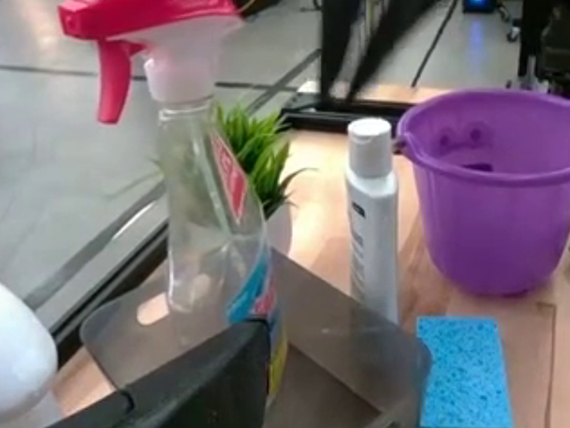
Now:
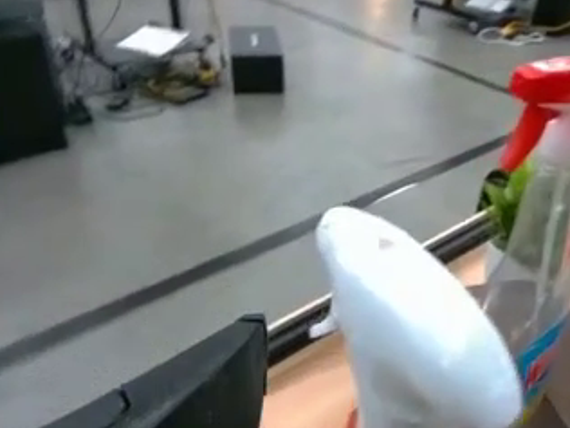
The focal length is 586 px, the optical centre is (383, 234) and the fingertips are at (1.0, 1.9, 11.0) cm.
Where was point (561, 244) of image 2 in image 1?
[221, 186]
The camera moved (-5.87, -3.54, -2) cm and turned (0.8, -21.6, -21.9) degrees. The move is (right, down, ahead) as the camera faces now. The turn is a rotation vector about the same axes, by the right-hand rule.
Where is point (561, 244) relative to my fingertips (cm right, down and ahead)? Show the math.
Match in image 1: (221, 186)
Lens distortion: small
Corrected for the turn = (221, 186) rotated by (-0.8, 21.6, 21.9) degrees = (468, 181)
Shift in x = 468 − 561 = -93 px
Pixels from centre = 468 − 383 = 85 px
Depth = (focal length × move right − pixels from centre × move ahead) / shift = (586 × (-5.87) − 85 × (-2)) / (-93) = (-3439.82 − (-170)) / (-93) = -3269.82 / (-93) = 35.2 cm
Right of the camera = (x − centre x) × depth / focal length = (561 − 383) × 35.2 / 586 = 10.7 cm
Down from the camera = (y − centre y) × depth / focal length = (244 − 234) × 35.2 / 586 = 0.6 cm
Offset = (right, down, depth) − fingertips = (10.7, 0.6, 35.2) − (1.0, 1.9, 11.0) = (9.7, -1.3, 24.2) cm
Between the fingers? no
